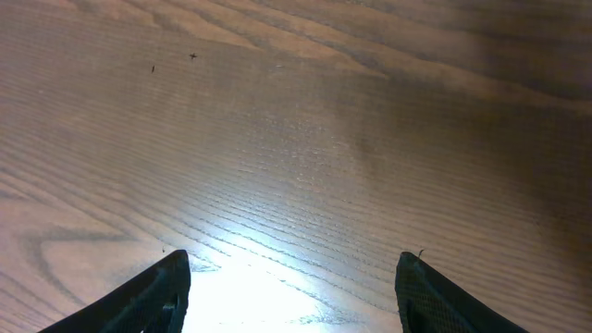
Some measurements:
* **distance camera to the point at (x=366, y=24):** 23.0 cm
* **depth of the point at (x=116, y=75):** 26.5 cm
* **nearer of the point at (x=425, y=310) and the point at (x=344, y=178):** the point at (x=425, y=310)
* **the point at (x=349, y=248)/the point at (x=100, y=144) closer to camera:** the point at (x=349, y=248)
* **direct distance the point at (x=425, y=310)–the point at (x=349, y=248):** 15.1 cm
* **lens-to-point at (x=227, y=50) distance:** 24.8 cm
